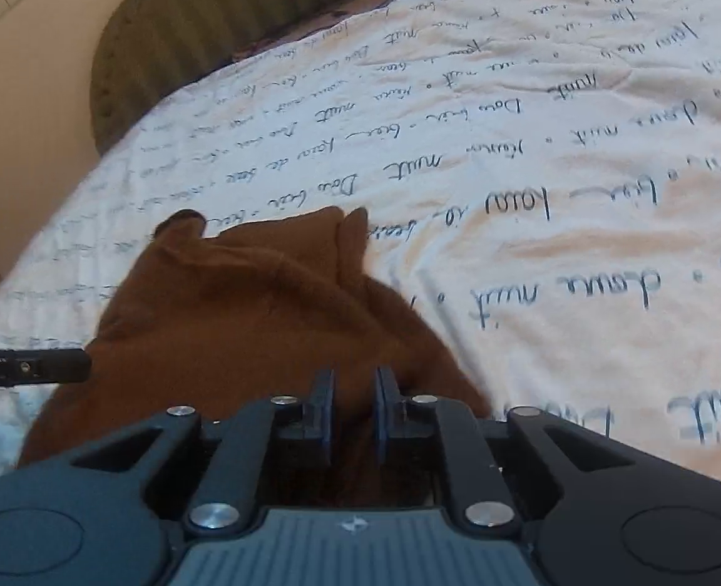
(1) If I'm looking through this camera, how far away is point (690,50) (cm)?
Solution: 25.7 centimeters.
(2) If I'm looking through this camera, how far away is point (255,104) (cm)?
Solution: 55.5 centimeters.
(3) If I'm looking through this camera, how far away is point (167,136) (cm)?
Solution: 61.1 centimeters.
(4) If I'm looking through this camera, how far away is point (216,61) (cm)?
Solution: 105.8 centimeters.
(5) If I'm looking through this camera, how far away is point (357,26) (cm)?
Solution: 54.3 centimeters.
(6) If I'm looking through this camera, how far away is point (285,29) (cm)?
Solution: 109.5 centimeters.
